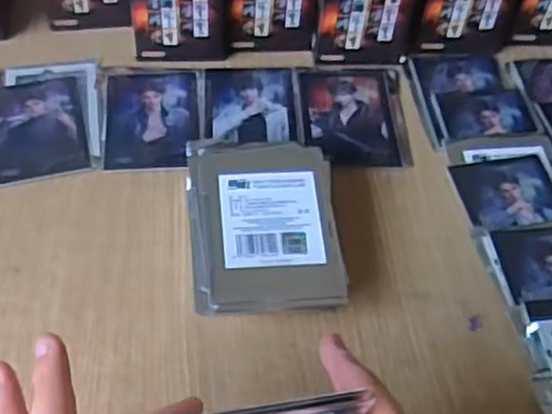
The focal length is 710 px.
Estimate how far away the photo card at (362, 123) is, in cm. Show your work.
Opposite edges: (301, 117), (402, 117)
Actual size ≈ 7.8 cm
Size in pixels = 402 − 301 = 101 px
Depth = focal length × actual size ÷ size in pixels = 710 × 7.8 ÷ 101 = 54.8 cm
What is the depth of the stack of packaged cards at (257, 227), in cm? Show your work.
Opposite edges: (266, 144), (266, 312)
Actual size ≈ 10.8 cm
Size in pixels = 312 − 144 = 168 px
Depth = focal length × actual size ÷ size in pixels = 710 × 10.8 ÷ 168 = 45.6 cm
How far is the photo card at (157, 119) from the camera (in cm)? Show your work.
Opposite edges: (151, 71), (151, 168)
Actual size ≈ 7.4 cm
Size in pixels = 168 − 71 = 97 px
Depth = focal length × actual size ÷ size in pixels = 710 × 7.4 ÷ 97 = 54.2 cm
